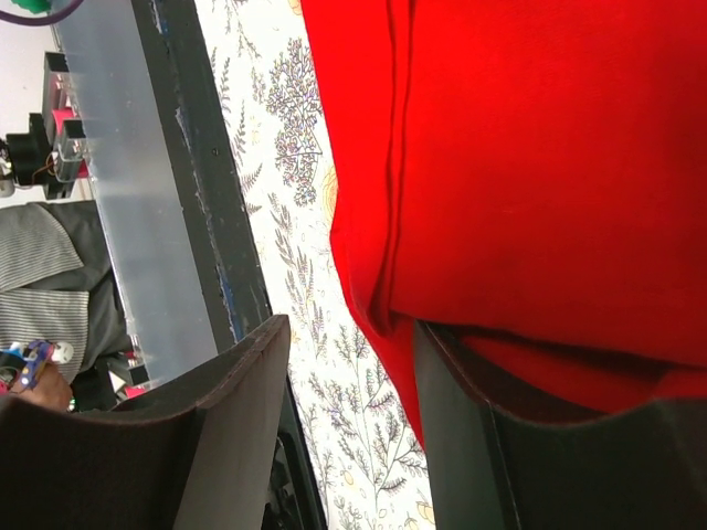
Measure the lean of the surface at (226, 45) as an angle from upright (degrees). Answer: around 90 deg
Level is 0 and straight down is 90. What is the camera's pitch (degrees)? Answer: around 38 deg
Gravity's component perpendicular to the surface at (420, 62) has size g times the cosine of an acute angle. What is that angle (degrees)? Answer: around 6 deg
